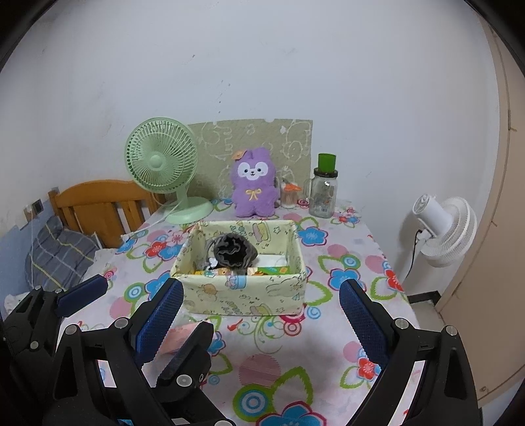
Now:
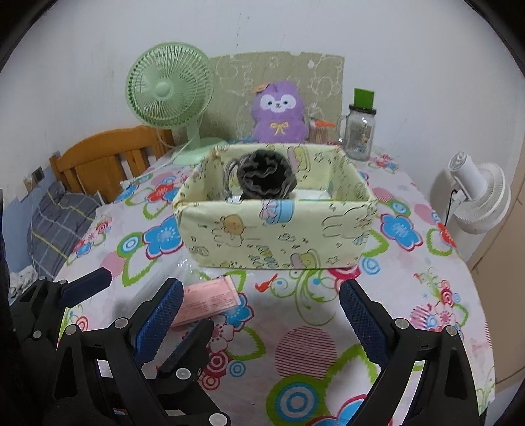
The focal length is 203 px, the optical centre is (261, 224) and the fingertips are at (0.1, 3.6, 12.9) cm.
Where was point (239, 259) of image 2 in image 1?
[215, 309]
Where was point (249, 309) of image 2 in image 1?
[222, 342]
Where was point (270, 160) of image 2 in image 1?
[235, 242]
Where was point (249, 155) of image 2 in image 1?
[222, 237]
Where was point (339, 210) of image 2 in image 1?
[276, 281]
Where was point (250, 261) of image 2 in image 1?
[223, 310]
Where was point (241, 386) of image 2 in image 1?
[216, 391]
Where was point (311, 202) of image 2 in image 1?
[257, 276]
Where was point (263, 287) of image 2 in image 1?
[232, 327]
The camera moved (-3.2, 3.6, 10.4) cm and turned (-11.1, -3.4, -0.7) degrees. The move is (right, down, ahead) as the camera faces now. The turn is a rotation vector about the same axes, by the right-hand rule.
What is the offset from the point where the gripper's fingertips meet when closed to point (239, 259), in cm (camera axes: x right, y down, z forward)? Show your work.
Same point in image 1: (215, 309)
Lens distortion: too large to triangulate
Estimated depth ≈ 21.9 cm
Right of the camera = (x - centre x) · depth / focal length = (239 - 261) · 21.9 / 203 = -2.4 cm
Down from the camera = (y - centre y) · depth / focal length = (259 - 224) · 21.9 / 203 = 3.8 cm
From the fingertips = (right, down, depth) - fingertips = (-2.4, 3.8, 21.9) - (0.1, 3.6, 12.9) = (-2.5, 0.2, 9.0) cm
Between the fingers? no
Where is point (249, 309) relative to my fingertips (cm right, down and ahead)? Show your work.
Same point in image 1: (222, 342)
Lens distortion: too large to triangulate
Estimated depth ≈ 19.8 cm
Right of the camera ≈ -1.2 cm
Down from the camera ≈ 8.9 cm
From the fingertips = (right, down, depth) - fingertips = (-1.2, 8.9, 19.8) - (0.1, 3.6, 12.9) = (-1.3, 5.3, 6.9) cm
Between the fingers? no
